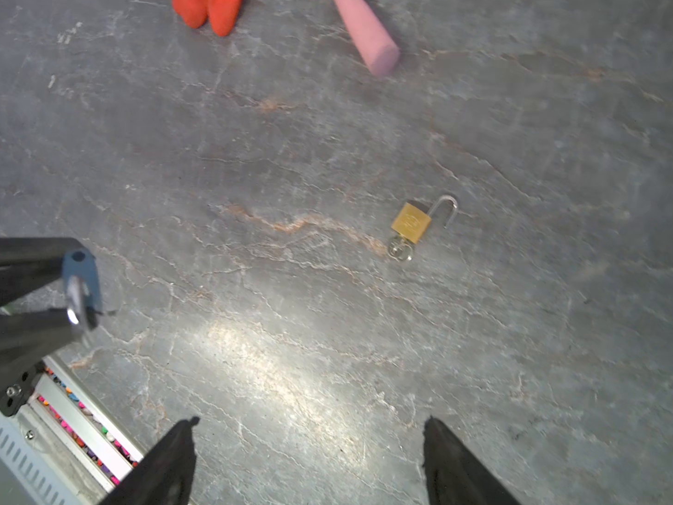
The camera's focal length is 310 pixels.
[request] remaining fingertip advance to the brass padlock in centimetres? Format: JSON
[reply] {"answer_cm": 18.5}
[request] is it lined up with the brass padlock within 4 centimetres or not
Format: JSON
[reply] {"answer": false}
